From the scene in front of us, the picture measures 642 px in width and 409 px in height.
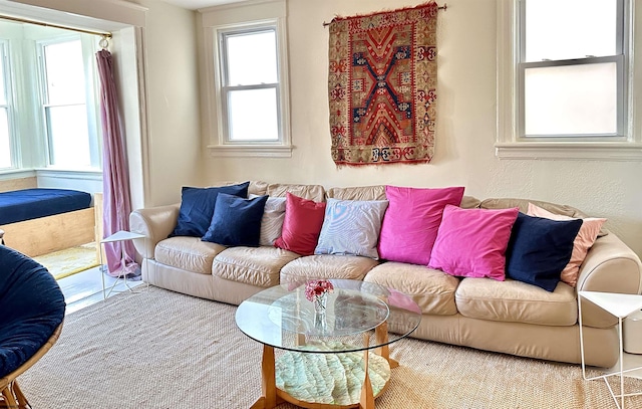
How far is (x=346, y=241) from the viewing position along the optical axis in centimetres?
340

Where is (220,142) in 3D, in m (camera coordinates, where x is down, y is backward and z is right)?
(-0.59, -4.82, -0.96)

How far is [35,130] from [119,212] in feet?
6.70

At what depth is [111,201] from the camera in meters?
4.34

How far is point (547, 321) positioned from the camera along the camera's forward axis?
2.57 metres

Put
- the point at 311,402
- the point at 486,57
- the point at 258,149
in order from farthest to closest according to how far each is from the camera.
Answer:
the point at 258,149, the point at 486,57, the point at 311,402

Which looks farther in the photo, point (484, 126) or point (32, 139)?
point (32, 139)

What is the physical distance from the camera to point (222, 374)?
8.58 ft

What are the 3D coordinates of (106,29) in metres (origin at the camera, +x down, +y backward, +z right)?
(-1.44, -4.15, -1.76)

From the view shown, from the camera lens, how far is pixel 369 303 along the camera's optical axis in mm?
2480

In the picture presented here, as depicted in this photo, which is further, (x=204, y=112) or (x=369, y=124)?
(x=204, y=112)

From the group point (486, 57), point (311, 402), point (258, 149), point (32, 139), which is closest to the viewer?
point (311, 402)

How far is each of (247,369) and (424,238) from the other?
134cm

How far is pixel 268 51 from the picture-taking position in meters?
4.52

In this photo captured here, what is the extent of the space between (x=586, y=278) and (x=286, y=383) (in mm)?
1568

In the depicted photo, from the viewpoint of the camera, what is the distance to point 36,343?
6.17 ft

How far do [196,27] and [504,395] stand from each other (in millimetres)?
4009

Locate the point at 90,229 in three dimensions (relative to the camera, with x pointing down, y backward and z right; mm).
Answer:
(266, -5359, -2445)

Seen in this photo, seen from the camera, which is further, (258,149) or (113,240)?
(258,149)

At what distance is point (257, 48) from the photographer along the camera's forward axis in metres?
4.57

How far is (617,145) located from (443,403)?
80.9 inches

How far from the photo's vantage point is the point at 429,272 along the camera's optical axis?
296 cm

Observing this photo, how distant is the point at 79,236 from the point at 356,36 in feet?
11.5
